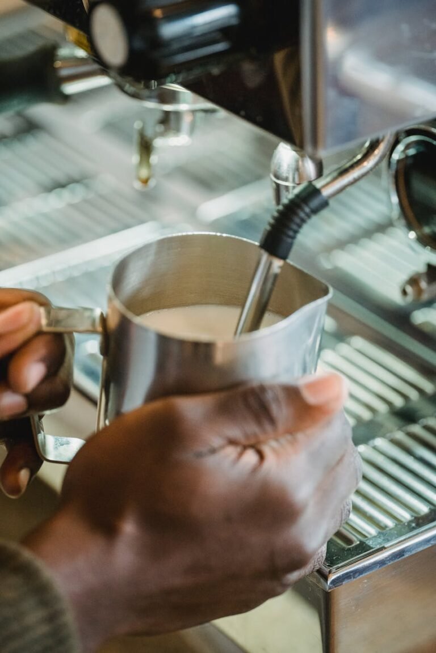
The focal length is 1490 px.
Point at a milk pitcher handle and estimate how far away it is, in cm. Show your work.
Pixel: (67, 326)
Edges: (55, 461), (76, 308)
Span in the image = √((76 - 55)² + (461 - 308)²) = 154 px
True span ≈ 6.7 cm
Distance = focal length × true span / span in the image = 1490 × 6.7 / 154 = 64.8 cm
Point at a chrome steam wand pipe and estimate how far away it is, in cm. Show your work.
Pixel: (293, 224)
Edges: (234, 334), (389, 134)
Span in the image = √((389 - 234)² + (334 - 134)²) = 253 px
True span ≈ 10.9 cm
Distance = focal length × true span / span in the image = 1490 × 10.9 / 253 = 64.2 cm
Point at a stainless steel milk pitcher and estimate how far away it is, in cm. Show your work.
Pixel: (189, 359)
Edges: (34, 424), (325, 285)
Span in the image = √((325 - 34)² + (424 - 285)²) = 322 px
True span ≈ 13.8 cm
Distance = focal length × true span / span in the image = 1490 × 13.8 / 322 = 63.9 cm
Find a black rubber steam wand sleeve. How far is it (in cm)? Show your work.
Pixel: (292, 220)
Edges: (267, 252), (316, 187)
Span in the image = √((316 - 267)² + (252 - 187)²) = 81 px
True span ≈ 3.5 cm
Distance = focal length × true span / span in the image = 1490 × 3.5 / 81 = 64.4 cm
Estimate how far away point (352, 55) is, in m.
0.604
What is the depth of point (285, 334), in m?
0.608
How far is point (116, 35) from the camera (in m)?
0.582
